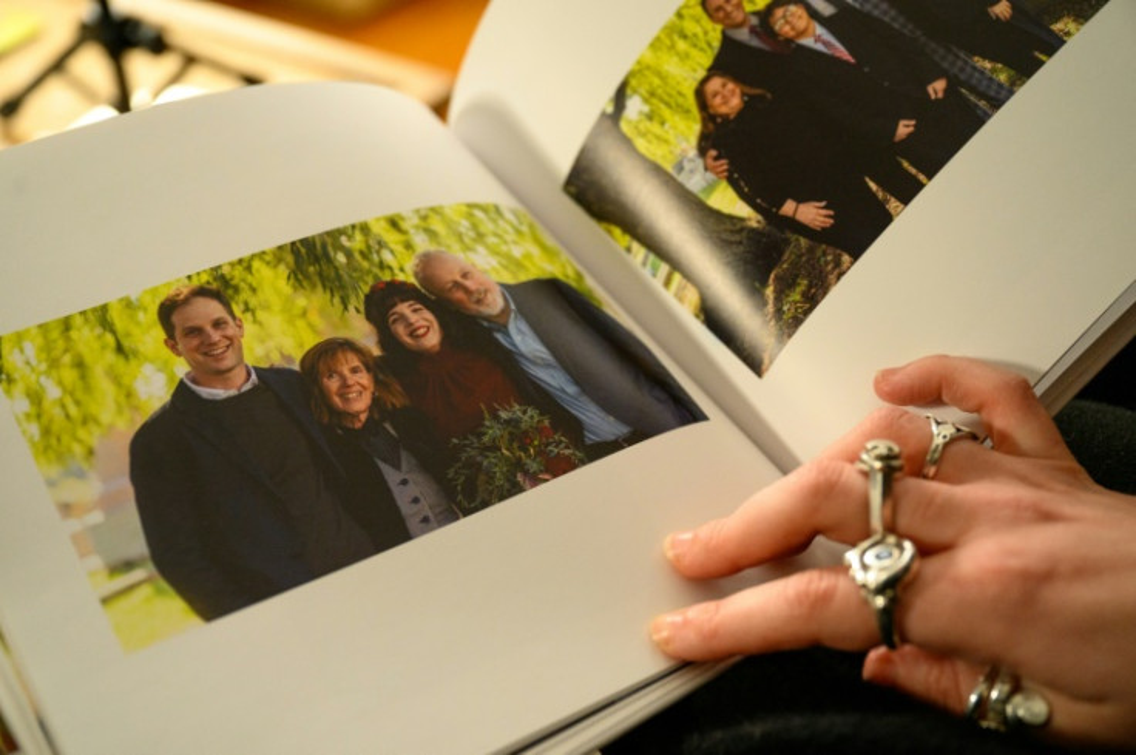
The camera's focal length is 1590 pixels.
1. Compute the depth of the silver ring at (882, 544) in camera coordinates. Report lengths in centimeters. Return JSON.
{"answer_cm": 40.9}
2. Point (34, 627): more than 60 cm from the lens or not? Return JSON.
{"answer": false}
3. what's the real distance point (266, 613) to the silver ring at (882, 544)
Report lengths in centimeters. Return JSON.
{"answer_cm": 15.9}
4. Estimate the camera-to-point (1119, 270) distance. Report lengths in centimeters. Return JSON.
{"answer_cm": 44.1}
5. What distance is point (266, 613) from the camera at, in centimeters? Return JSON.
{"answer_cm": 41.0}
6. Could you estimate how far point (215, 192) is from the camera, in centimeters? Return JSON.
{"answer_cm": 48.6}
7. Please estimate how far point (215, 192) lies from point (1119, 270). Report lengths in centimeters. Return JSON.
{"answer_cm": 26.6}
